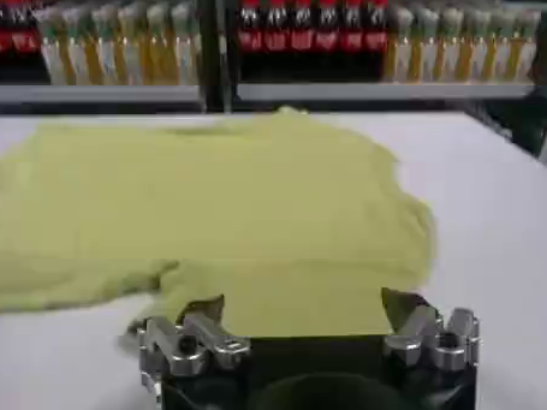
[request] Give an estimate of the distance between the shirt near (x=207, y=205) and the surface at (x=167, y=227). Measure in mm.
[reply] 54 mm
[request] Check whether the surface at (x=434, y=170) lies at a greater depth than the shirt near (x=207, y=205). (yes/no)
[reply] Yes
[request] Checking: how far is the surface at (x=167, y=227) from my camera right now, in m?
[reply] 0.39 m
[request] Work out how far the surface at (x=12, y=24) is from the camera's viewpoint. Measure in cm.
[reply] 112 cm
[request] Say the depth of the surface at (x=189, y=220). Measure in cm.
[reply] 40 cm
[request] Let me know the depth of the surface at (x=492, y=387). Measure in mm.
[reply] 227 mm
